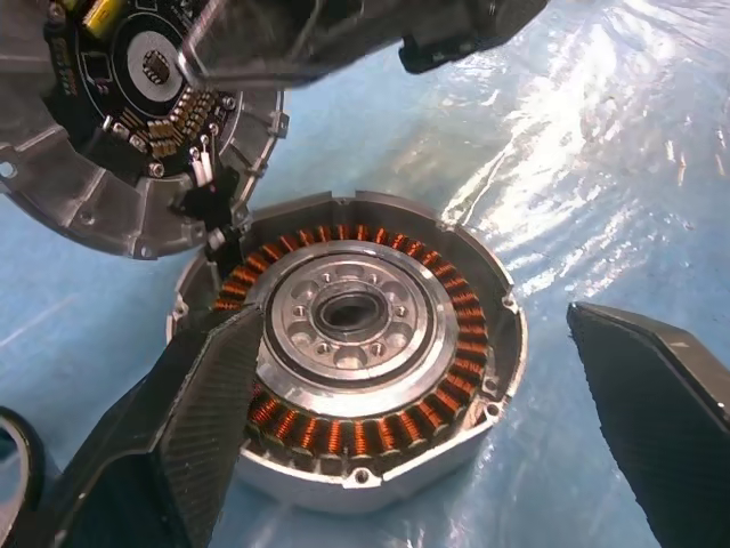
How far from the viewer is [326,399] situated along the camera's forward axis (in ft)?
0.321

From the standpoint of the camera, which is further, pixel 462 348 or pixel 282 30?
pixel 462 348

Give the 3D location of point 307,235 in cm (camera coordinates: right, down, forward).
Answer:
(-1.7, -1.1, 13.0)

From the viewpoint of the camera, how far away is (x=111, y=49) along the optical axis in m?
0.089

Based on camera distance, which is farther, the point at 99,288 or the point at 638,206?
the point at 638,206

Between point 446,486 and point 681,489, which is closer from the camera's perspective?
point 681,489

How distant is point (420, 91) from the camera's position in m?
0.240

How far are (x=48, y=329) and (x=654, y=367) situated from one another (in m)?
0.158

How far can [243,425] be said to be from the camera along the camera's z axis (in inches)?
3.57

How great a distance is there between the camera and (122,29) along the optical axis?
9.0 centimetres

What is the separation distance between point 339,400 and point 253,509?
0.127 ft

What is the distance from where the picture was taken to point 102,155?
90 millimetres

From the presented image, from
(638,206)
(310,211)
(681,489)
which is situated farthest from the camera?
(638,206)

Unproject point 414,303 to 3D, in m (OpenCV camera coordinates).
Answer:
(0.012, 0.007, 0.115)

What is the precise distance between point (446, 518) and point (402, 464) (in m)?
0.032

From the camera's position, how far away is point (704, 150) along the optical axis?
21.4 cm

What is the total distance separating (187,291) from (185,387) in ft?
0.164

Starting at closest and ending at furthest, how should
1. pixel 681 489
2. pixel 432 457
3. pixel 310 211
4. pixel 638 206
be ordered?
pixel 681 489 < pixel 432 457 < pixel 310 211 < pixel 638 206

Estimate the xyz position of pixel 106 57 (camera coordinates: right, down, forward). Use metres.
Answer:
(-0.052, -0.043, 0.089)

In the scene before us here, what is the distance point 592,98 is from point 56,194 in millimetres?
250

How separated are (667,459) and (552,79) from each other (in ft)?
0.769

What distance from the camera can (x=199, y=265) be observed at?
0.114 metres

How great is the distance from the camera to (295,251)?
0.408 feet
